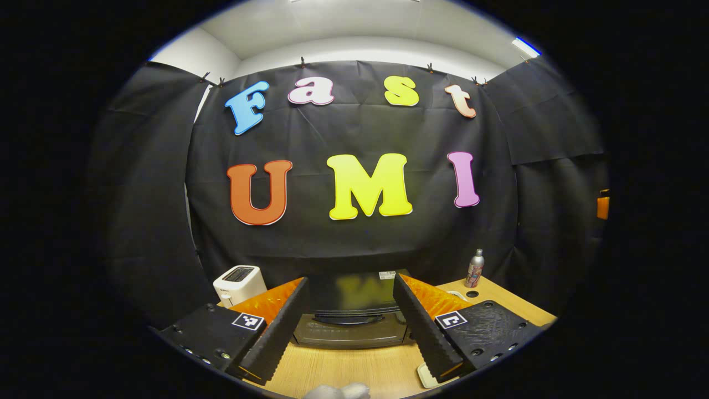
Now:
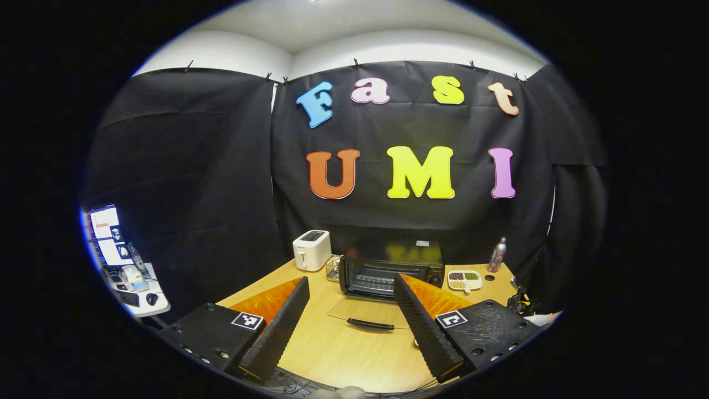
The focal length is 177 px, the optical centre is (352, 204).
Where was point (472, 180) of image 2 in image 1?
[430, 191]
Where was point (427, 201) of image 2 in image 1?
[380, 221]
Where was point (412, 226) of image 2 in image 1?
[365, 252]
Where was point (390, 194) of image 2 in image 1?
[332, 215]
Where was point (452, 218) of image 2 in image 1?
[412, 237]
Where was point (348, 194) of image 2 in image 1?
[279, 218]
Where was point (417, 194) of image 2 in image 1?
[367, 212]
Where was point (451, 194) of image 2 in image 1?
[408, 208]
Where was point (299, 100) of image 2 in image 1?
[229, 102]
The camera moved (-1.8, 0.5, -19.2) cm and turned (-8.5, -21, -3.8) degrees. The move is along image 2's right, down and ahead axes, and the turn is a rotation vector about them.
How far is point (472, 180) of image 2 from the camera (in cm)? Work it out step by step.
Same point in image 1: (430, 191)
Lens distortion: too large to triangulate
Depth ≈ 68.1 cm
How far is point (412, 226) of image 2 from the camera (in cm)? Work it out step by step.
Same point in image 1: (365, 252)
Lens distortion: too large to triangulate
Depth ≈ 79.1 cm
